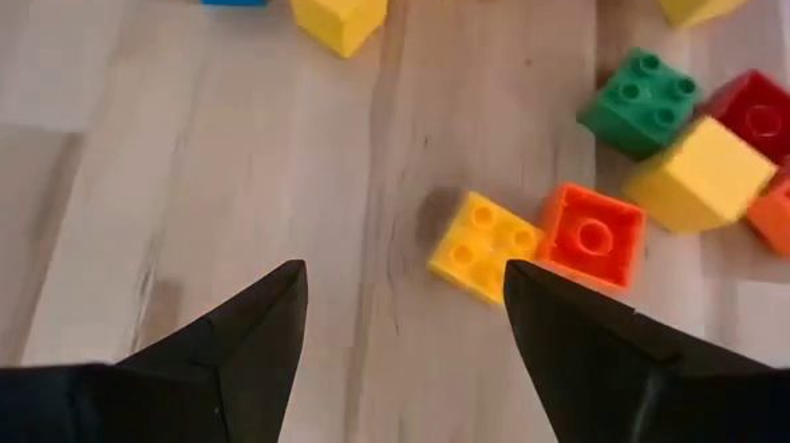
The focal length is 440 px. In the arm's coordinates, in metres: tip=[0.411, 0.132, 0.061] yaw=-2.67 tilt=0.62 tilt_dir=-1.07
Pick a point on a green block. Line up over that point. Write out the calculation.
Green block: pixel (636, 101)
Going straight down, the gripper lands at: (399, 291)
Gap right in the picture ≈ 0.092 m
Gap up in the picture ≈ 0.072 m
Picture right, in the arm's axes = (cos(yaw), sin(yaw)) = (cos(-2.67), sin(-2.67)) = (-0.891, -0.454)
Picture up, in the arm's axes = (-sin(yaw), cos(yaw)) = (0.454, -0.891)
Move = gap right × picture right + gap up × picture up = 0.092 × (-0.891, -0.454) + 0.072 × (0.454, -0.891) = (-0.049, -0.106) m
New position = tip + move = (0.411, 0.132) + (-0.049, -0.106) = (0.362, 0.026) m
Distance to move = √((-0.049)² + (-0.106)²) = 0.117 m
Lined up to begin with (within 0.02 m)? 0.117 ≥ 0.02, so no
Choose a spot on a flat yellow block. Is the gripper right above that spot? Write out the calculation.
Flat yellow block: pixel (485, 245)
Going straight down, the gripper lands at: (399, 291)
Gap right in the picture ≈ 0.031 m
Gap up in the picture ≈ 0.016 m
Picture right, in the arm's axes = (cos(yaw), sin(yaw)) = (cos(-2.67), sin(-2.67)) = (-0.891, -0.454)
Picture up, in the arm's axes = (-sin(yaw), cos(yaw)) = (0.454, -0.891)
Move = gap right × picture right + gap up × picture up = 0.031 × (-0.891, -0.454) + 0.016 × (0.454, -0.891) = (-0.020, -0.028) m
New position = tip + move = (0.411, 0.132) + (-0.020, -0.028) = (0.391, 0.104) m
Distance to move = √((-0.020)² + (-0.028)²) = 0.034 m
Lined up (within 0.02 m)? 0.034 ≥ 0.02, so no
